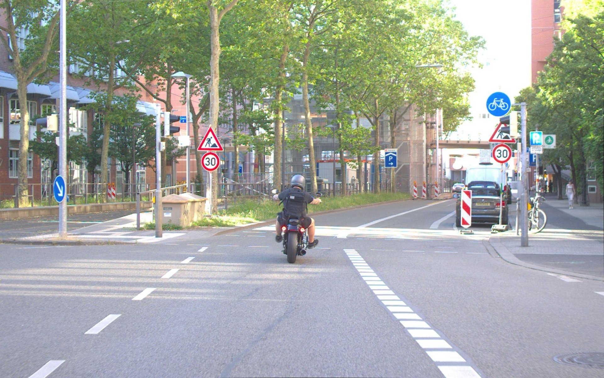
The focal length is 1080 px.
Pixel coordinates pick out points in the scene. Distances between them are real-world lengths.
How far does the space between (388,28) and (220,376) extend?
48.2 meters

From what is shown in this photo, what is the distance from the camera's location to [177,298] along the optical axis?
13.4m

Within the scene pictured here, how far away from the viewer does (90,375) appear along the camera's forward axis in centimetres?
802

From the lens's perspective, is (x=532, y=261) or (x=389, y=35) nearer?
(x=532, y=261)

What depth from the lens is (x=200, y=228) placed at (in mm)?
29697

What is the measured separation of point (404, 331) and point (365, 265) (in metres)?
8.64

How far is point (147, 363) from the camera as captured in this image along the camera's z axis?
8531mm

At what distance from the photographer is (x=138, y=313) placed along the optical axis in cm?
1161

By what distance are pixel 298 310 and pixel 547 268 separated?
8024 millimetres

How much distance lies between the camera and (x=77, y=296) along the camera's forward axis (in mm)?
13342

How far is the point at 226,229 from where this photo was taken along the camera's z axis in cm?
2921

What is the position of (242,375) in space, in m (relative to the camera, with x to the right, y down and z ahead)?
(-0.43, 1.41, 8.04)

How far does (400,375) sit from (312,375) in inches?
25.6

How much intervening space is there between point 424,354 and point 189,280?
732 centimetres

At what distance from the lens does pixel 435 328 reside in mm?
10648

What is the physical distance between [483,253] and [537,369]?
14.9 m

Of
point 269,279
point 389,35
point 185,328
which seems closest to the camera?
point 185,328

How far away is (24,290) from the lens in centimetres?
1399

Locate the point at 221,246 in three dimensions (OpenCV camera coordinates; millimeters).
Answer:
(-1714, 1329, 23598)

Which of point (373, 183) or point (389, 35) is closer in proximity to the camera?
point (389, 35)

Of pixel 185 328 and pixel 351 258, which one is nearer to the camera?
pixel 185 328

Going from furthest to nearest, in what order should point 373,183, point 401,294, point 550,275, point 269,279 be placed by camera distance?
point 373,183 > point 550,275 > point 269,279 > point 401,294

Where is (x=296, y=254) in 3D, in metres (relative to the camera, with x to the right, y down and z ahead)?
(-0.06, 1.19, 18.52)
